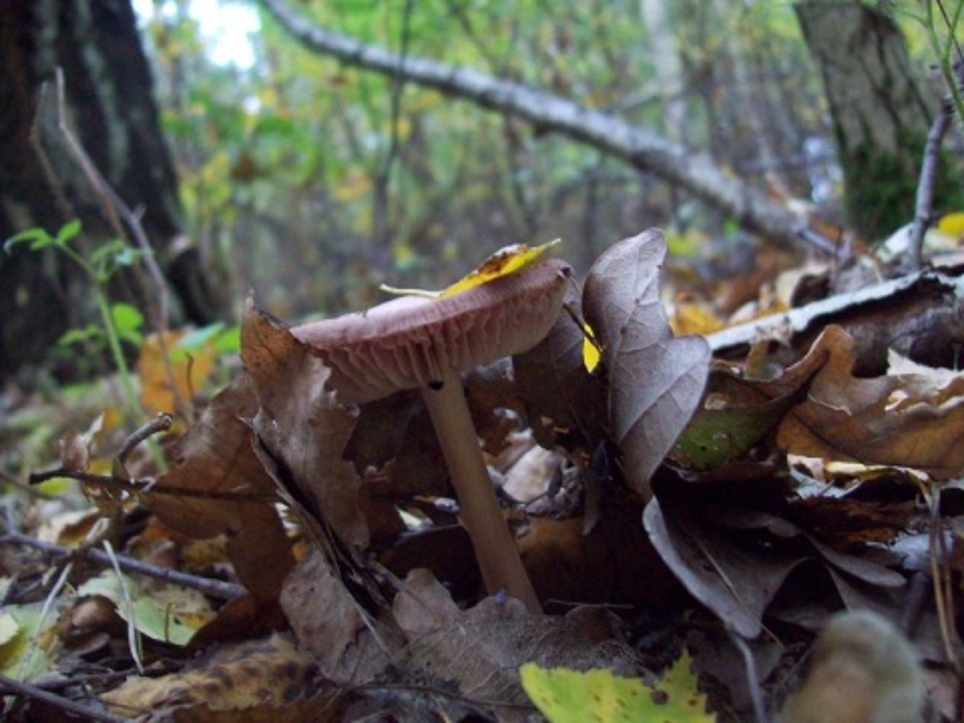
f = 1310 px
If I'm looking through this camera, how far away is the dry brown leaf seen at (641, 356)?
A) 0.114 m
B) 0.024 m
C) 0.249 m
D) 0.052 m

C) 0.249 m

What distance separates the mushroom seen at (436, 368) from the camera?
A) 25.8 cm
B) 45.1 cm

A) 25.8 cm

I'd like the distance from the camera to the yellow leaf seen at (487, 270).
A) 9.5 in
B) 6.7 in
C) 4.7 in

A) 9.5 in

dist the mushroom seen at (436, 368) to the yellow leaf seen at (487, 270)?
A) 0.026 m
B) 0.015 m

A) 0.026 m

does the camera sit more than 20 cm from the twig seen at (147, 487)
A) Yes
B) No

A) Yes

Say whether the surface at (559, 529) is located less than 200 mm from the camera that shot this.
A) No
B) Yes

A) No

